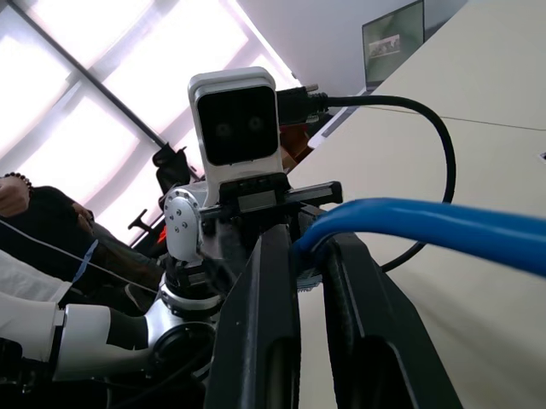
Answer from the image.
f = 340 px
Work out how far the spot at pixel [280, 295] is from the camera's viewpoint.

Approx. 0.065 meters

What depth does the camera see the spot at pixel [119, 325] at?

Approx. 0.328 meters

I need to know which is nearer the camera, the spot at pixel [139, 360] or the spot at pixel [52, 375].

The spot at pixel [52, 375]

